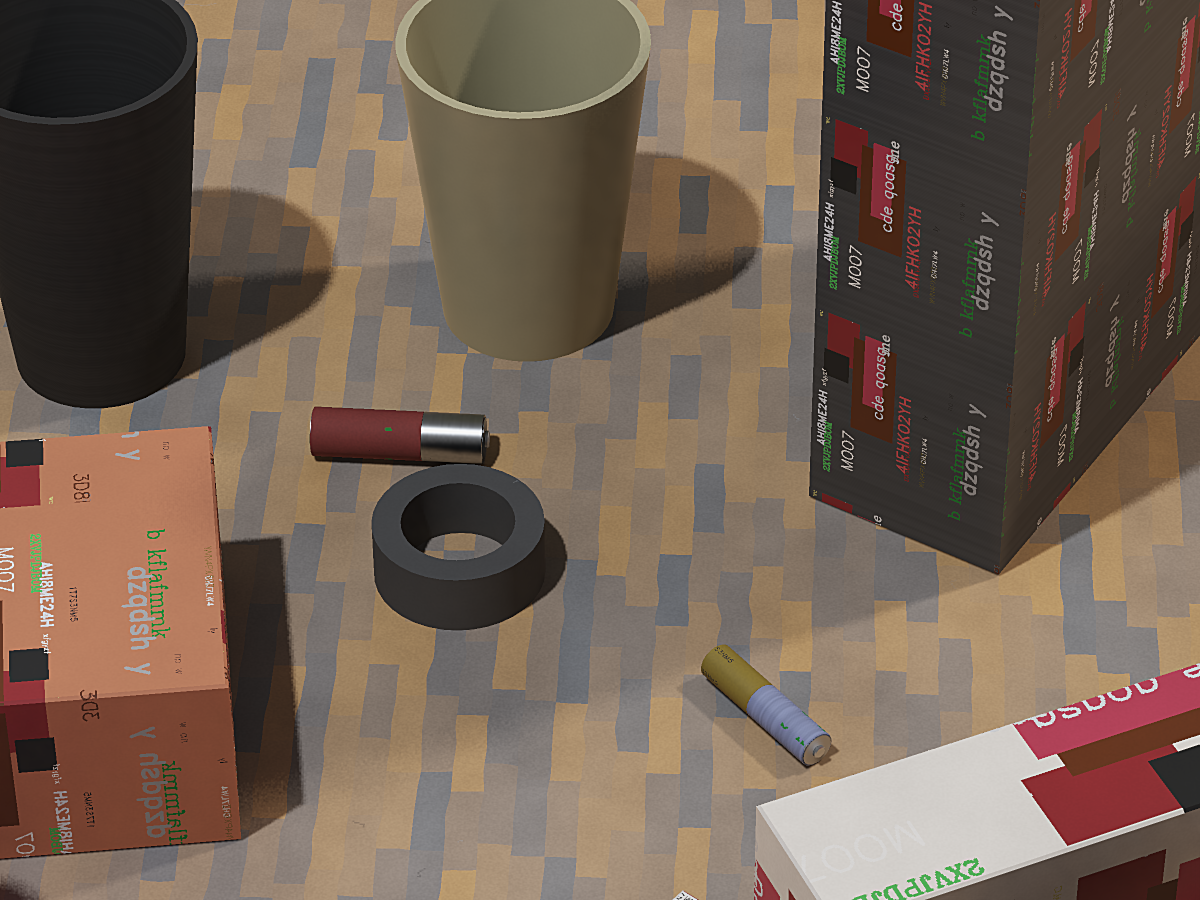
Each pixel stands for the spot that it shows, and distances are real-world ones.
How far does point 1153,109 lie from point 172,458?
0.28 meters

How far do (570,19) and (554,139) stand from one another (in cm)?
6.4

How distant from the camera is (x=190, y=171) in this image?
1298 mm

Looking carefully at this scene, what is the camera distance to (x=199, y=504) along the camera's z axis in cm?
121.3

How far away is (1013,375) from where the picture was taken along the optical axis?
1.23 meters

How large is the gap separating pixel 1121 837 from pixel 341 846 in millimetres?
206

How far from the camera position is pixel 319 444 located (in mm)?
1305

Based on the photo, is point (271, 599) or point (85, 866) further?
point (271, 599)

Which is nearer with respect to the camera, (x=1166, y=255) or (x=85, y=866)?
(x=85, y=866)

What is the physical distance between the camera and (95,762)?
117.4 cm

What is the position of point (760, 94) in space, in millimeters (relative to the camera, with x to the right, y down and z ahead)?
(51, -113, 1444)

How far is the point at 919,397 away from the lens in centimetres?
125.0

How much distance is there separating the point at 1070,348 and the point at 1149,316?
0.186 feet

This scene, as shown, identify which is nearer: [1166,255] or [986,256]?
[986,256]

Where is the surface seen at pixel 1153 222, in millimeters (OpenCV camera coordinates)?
(156, -64, 1279)

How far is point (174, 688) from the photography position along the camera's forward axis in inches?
45.69

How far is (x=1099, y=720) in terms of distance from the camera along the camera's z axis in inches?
46.38
